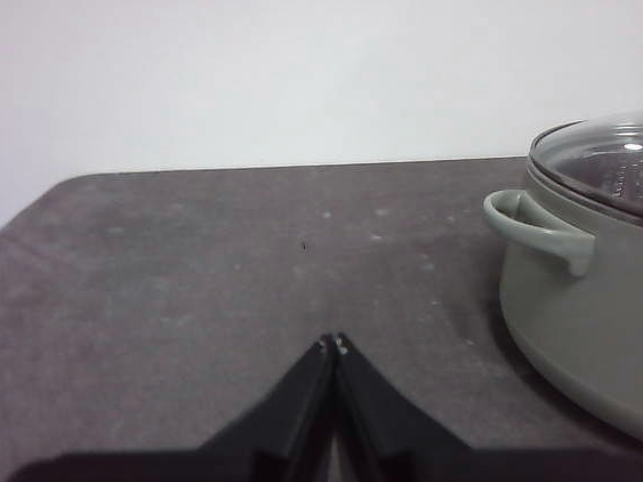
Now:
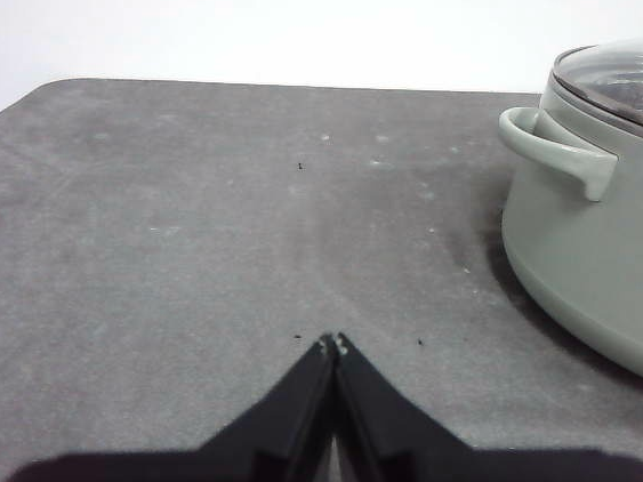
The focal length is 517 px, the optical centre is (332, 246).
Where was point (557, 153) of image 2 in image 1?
[539, 236]
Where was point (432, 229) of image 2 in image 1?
[434, 301]
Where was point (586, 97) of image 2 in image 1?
[562, 182]
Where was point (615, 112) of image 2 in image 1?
[589, 195]
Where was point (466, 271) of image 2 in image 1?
[470, 343]
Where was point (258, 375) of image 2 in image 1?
hidden
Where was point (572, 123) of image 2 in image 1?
[551, 204]
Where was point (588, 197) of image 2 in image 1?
[573, 273]
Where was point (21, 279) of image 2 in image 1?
[41, 379]
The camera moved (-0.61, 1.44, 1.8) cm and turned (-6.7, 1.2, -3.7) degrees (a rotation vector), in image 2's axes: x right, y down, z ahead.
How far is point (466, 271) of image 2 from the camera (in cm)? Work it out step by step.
Match in image 1: (470, 343)
Lens distortion: small
Without the rotation = (470, 343) rotated by (6.7, -1.2, 3.7) degrees = (452, 289)
Shift in y = 289 − 271 = 18 px
Pixels from centre = 289 − 246 = 43 px
Depth = (focal length × move down − pixels from centre × move ahead) ÷ shift = (517 × 1.44 − 43 × 1.8) ÷ 18 = (744.48 − 77.4) ÷ 18 = 667.08 ÷ 18 = 37.1 cm
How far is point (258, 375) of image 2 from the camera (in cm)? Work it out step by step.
Match in image 1: hidden, so can't triangulate
Depth by eye ≈ 28.0 cm
